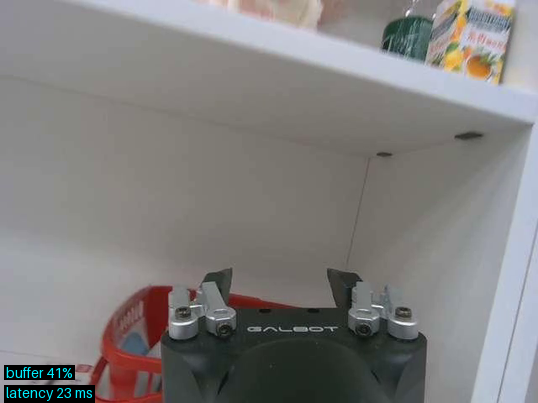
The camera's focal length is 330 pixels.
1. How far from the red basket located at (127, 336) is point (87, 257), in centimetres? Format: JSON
{"value_cm": 12.9}
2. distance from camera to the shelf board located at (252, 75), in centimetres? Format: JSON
{"value_cm": 22.3}
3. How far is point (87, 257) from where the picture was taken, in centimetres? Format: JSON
{"value_cm": 40.2}
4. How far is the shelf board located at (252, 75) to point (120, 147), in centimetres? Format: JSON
{"value_cm": 24.4}
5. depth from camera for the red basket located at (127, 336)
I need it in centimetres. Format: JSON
{"value_cm": 32.6}
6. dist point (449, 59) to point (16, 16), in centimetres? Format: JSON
{"value_cm": 28.7}
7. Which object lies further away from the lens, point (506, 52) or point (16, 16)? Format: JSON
{"value": "point (506, 52)"}
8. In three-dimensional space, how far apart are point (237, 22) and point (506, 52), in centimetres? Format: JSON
{"value_cm": 20.0}
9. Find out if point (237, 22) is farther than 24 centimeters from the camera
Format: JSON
{"value": false}
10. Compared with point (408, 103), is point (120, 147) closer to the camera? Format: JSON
{"value": false}
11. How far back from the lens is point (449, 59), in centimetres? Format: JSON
{"value_cm": 23.2}
